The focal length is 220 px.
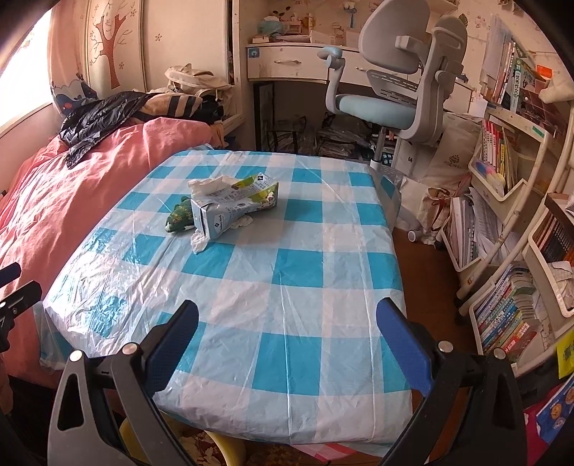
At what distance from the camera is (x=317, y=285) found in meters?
0.23

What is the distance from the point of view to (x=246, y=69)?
2.815 feet

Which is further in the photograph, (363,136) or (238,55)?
(363,136)

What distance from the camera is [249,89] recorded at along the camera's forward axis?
3.222 ft

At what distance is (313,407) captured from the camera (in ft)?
0.45

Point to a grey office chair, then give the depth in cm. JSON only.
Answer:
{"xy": [391, 90], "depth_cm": 50.8}

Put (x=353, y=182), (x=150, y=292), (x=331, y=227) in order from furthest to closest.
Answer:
(x=353, y=182), (x=331, y=227), (x=150, y=292)

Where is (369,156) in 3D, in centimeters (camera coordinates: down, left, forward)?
(-56.5, -55.0, 132.8)

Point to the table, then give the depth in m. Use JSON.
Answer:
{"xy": [305, 305], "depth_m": 0.213}

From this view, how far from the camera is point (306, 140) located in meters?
1.31

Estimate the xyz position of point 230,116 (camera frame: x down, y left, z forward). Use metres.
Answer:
(-0.620, 0.281, 0.951)

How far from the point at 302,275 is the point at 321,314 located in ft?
0.17

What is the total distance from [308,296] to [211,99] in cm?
99.5

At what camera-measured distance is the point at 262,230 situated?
0.974ft

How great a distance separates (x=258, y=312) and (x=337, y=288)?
0.09 meters

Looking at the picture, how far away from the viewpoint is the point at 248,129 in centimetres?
113.5

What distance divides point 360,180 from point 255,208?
0.734 feet

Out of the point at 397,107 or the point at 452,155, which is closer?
the point at 397,107

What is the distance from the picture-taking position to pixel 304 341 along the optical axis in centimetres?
18.5
